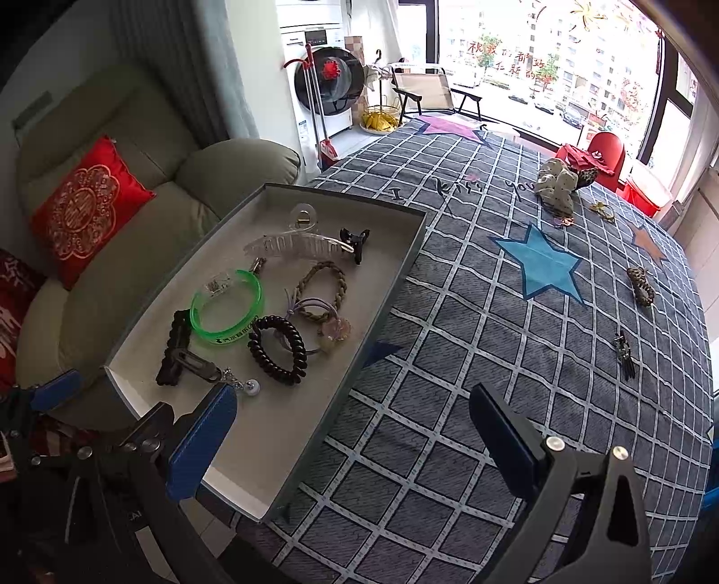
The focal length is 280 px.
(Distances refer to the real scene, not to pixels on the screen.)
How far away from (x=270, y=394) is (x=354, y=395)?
0.208ft

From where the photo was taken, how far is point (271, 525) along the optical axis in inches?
5.52

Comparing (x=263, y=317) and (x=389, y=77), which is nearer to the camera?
(x=263, y=317)

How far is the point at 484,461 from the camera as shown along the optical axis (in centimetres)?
15.8

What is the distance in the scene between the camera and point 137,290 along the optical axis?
0.432 metres

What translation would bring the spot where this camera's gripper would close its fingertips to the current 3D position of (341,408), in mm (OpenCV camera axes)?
(-8, 37, 61)

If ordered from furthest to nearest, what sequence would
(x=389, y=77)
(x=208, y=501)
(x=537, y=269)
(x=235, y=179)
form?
(x=389, y=77), (x=235, y=179), (x=537, y=269), (x=208, y=501)

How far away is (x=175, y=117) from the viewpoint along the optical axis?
26.89 inches

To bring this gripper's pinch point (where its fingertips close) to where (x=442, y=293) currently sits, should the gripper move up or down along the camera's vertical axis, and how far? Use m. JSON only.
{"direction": "up", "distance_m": 0.049}

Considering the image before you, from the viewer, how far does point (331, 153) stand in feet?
3.956

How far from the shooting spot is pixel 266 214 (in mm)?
319

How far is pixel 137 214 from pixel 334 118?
153.2 centimetres

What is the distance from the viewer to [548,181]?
0.306m

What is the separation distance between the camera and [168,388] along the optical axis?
0.199m

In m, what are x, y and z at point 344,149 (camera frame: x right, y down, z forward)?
(-0.047, -1.013, 1.578)

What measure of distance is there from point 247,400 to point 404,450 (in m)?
0.122

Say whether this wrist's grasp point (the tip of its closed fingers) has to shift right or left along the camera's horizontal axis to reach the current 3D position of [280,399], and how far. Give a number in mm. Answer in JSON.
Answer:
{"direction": "left", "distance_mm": 54}

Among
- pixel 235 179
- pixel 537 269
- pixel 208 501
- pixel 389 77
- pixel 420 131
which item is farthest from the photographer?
pixel 389 77

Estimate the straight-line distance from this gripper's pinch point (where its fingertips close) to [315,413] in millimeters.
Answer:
74

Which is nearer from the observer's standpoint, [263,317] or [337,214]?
[263,317]

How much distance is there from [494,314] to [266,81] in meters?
1.108

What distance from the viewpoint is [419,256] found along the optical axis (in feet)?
0.884

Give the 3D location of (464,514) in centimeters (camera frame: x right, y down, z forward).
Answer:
(7.7, 14.2, 13.8)

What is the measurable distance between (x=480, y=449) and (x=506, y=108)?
227.4cm

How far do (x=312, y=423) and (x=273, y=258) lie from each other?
17.0 cm

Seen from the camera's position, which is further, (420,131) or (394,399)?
(420,131)

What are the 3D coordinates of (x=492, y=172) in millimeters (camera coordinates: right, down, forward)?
(228, -217, 367)
